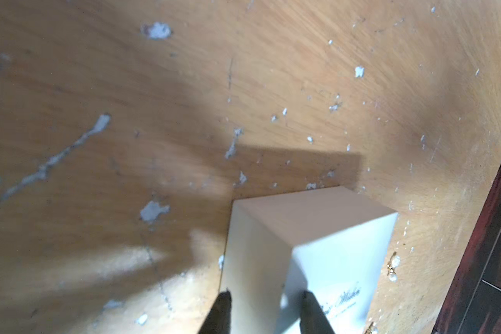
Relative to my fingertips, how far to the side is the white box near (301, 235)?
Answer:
1.5 centimeters right
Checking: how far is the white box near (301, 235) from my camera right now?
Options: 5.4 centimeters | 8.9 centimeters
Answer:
8.9 centimeters
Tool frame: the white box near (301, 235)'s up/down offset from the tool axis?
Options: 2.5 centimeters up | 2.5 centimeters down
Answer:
2.5 centimeters up
